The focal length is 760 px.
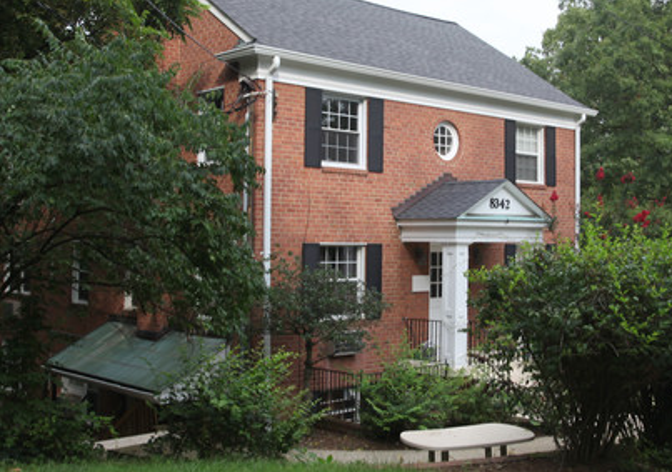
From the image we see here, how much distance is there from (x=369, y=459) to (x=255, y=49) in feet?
23.8

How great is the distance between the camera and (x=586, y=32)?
23336 mm

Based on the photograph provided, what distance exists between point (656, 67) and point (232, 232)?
55.6 ft

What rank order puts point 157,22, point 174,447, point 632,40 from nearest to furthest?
1. point 174,447
2. point 157,22
3. point 632,40

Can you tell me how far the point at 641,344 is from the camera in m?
6.73

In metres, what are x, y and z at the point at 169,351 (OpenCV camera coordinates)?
(-3.23, 2.22, 14.58)

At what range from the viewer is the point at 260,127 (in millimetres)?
13612

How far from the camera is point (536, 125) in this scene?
1873cm

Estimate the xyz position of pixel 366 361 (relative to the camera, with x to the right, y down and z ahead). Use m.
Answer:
(0.58, 2.47, 15.11)

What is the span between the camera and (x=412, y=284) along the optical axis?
1599cm

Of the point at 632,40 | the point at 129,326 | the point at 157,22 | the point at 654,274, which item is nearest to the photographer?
the point at 654,274

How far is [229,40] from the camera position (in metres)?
14.5

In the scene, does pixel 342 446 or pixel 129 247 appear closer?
pixel 129 247

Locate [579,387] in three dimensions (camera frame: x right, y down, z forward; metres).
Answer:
(2.39, 1.49, 7.63)

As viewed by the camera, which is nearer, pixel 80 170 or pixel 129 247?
pixel 80 170

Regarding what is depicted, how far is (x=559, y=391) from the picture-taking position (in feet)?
25.8

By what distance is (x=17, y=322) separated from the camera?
28.9ft

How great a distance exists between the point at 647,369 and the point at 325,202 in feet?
27.1

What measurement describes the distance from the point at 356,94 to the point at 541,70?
1880 cm

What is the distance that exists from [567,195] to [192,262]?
1291cm

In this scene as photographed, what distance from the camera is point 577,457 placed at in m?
7.97

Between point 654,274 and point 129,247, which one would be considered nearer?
point 654,274

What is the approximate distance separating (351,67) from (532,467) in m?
8.79
